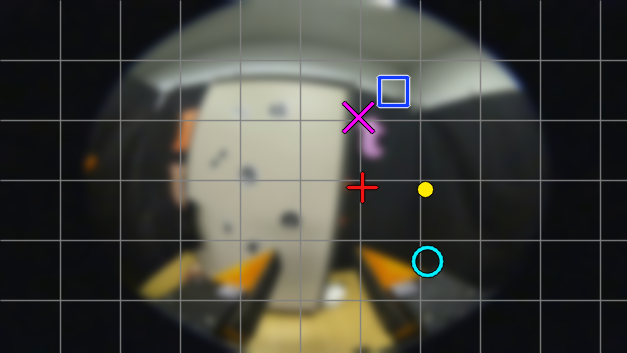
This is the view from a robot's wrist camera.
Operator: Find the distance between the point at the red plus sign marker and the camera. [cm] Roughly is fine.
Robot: 88cm.
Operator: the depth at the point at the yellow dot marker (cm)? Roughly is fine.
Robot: 85cm.
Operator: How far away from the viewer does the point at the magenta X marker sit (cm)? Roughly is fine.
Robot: 89cm.
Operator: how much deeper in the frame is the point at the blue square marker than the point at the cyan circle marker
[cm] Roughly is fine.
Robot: 85cm.
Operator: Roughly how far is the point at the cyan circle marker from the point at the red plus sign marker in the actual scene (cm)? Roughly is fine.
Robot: 69cm.
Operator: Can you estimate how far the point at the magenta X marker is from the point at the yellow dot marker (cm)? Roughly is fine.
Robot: 69cm.
